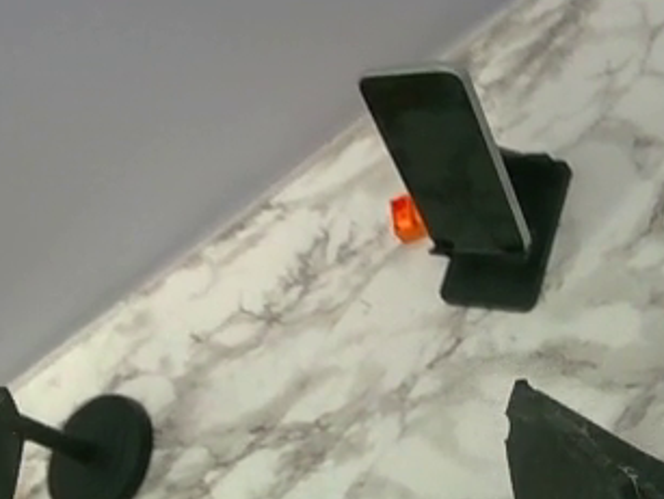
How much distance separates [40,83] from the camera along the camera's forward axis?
622 millimetres

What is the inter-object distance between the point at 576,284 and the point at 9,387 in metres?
0.559

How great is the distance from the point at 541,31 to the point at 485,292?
229 mm

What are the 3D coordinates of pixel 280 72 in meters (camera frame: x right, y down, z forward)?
(-0.042, -0.141, 0.687)

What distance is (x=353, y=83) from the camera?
2.352 feet

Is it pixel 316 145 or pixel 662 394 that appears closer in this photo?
pixel 662 394

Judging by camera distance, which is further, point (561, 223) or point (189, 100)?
point (189, 100)

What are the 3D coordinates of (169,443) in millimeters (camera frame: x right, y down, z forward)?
(-132, 158, 679)

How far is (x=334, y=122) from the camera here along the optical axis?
74.1cm

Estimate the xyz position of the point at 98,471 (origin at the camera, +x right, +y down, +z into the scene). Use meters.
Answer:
(-0.193, 0.184, 0.683)

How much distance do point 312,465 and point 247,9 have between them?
338mm

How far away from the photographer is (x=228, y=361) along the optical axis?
0.687 m

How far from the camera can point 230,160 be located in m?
0.731

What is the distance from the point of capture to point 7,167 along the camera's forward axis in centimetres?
66.0

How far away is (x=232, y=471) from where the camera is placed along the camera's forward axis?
2.078ft

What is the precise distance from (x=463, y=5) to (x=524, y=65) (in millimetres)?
76

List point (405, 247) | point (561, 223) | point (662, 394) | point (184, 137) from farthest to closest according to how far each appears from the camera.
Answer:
point (184, 137) > point (405, 247) > point (561, 223) > point (662, 394)

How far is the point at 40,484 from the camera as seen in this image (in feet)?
2.415

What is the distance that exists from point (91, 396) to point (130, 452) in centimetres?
10.3

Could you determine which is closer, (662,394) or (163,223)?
(662,394)

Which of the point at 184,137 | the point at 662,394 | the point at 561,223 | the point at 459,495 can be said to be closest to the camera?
the point at 662,394

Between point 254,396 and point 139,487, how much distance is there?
124 mm

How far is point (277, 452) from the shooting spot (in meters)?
0.619
